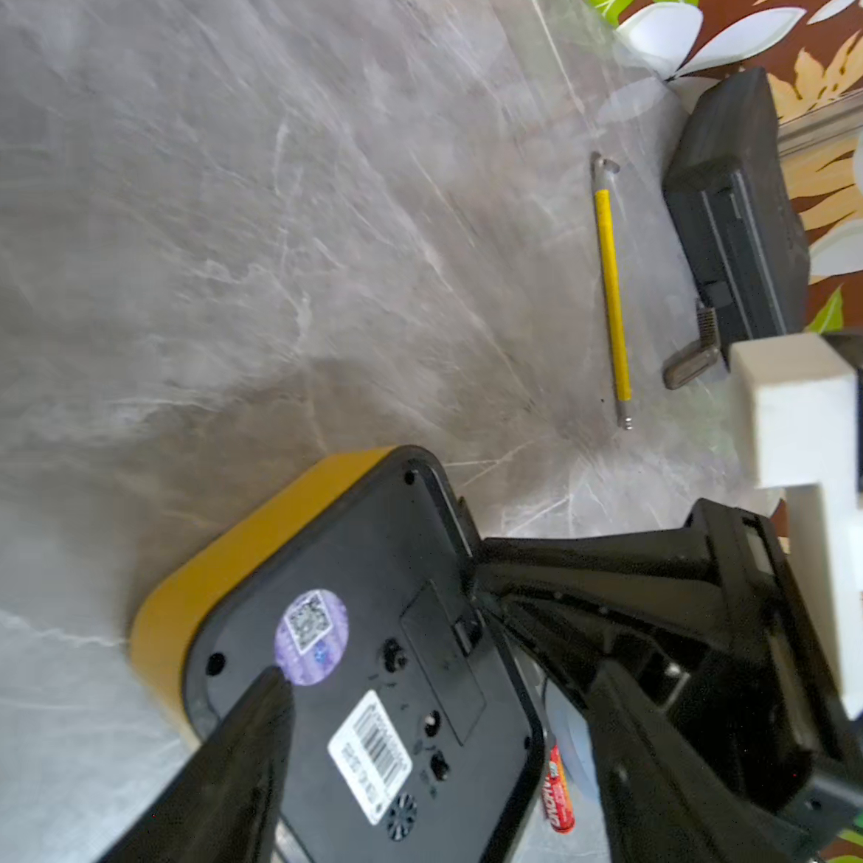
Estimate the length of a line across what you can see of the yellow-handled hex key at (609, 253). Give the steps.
Physical size ~ 18.5 cm
Endpoints: (604, 157), (619, 424)
Size in pixels = sqrt((619 - 604)**2 + (424 - 157)**2) = 267 px
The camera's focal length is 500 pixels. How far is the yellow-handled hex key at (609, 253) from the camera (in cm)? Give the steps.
Depth = focal length * physical size / size in pixels = 500 * 18.5 / 267 = 34.6 cm
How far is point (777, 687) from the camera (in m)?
0.13
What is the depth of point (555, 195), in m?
0.32
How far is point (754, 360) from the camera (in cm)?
12.7
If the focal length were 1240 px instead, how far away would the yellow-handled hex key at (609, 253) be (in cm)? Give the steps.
Depth = focal length * physical size / size in pixels = 1240 * 18.5 / 267 = 85.9 cm
